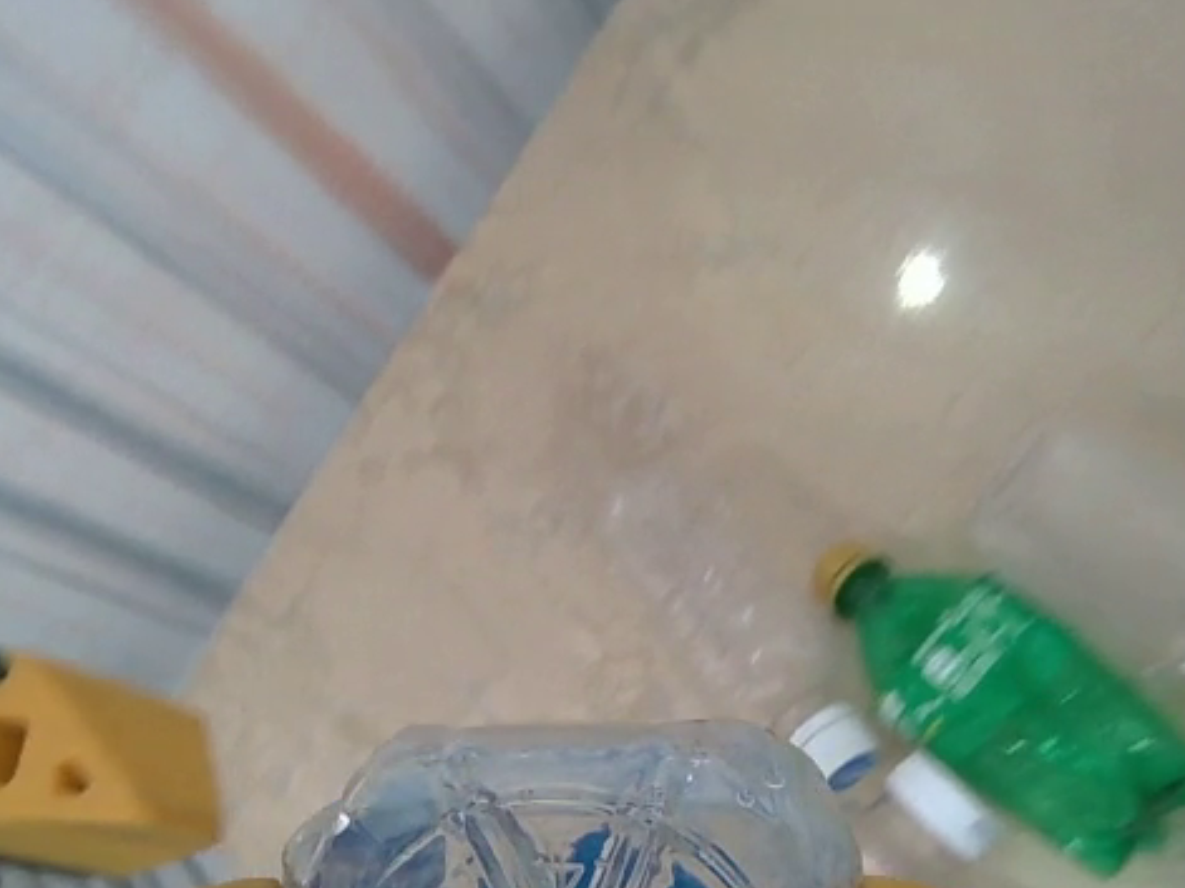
how wide is the green bottle at 984,680, more than 0.03 m? (yes/no)
=> yes
Need to know how long the green bottle at 984,680 is before moving on. (Unit: m) No need to be exact.
=> about 0.16 m
